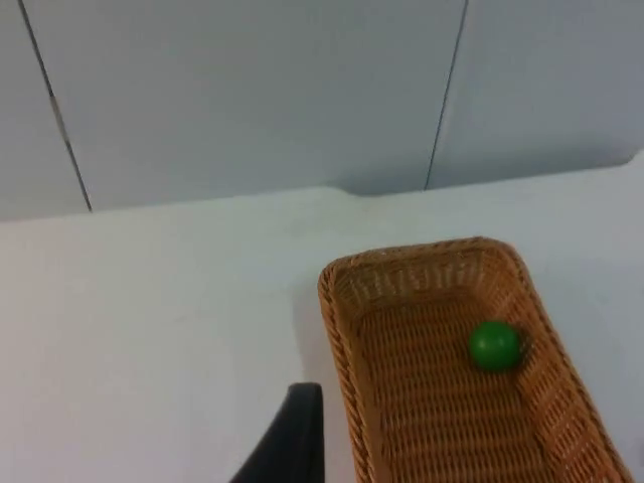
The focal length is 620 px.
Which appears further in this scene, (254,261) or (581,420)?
(254,261)

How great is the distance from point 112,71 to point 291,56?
0.173 meters

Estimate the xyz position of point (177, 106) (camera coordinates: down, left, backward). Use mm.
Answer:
(-151, 153, -638)

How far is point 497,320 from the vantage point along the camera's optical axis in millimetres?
595

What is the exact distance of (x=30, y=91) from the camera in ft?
1.927

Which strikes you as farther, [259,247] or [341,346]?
[259,247]

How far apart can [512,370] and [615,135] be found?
413 millimetres

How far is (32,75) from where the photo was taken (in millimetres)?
576

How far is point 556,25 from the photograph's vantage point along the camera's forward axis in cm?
66.4

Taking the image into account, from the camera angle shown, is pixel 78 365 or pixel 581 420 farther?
pixel 78 365

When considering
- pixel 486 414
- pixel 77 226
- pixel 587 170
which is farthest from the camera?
pixel 587 170

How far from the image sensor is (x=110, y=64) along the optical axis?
1.921 ft

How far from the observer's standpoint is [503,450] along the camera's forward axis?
1.689 ft

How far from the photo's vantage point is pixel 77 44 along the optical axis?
0.562m

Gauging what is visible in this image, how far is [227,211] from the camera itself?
2.341 ft

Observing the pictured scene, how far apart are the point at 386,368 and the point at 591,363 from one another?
19.9 centimetres

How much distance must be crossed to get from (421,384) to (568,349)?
15.9cm

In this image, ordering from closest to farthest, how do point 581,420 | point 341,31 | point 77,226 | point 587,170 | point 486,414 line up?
point 581,420 < point 486,414 < point 341,31 < point 77,226 < point 587,170

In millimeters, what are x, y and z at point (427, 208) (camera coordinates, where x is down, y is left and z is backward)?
(-52, -121, -736)

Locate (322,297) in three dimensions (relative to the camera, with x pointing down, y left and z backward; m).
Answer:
(0.041, 0.003, -0.559)

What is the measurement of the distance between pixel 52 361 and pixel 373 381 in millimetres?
291

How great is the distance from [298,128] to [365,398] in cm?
32.0

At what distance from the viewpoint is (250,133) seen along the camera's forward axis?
0.684 m
